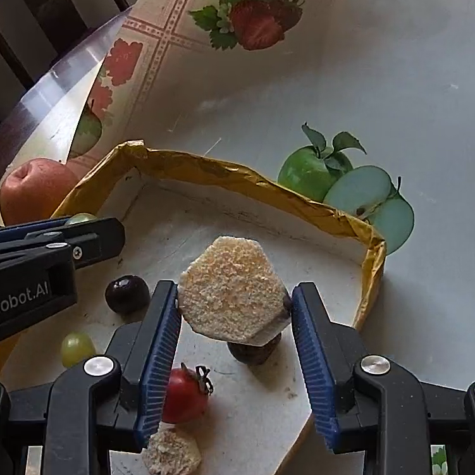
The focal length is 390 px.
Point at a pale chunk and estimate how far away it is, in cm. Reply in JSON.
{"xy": [231, 297], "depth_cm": 12.0}
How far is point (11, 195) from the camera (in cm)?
25.2
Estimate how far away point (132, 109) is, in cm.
32.0
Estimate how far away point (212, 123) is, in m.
0.292
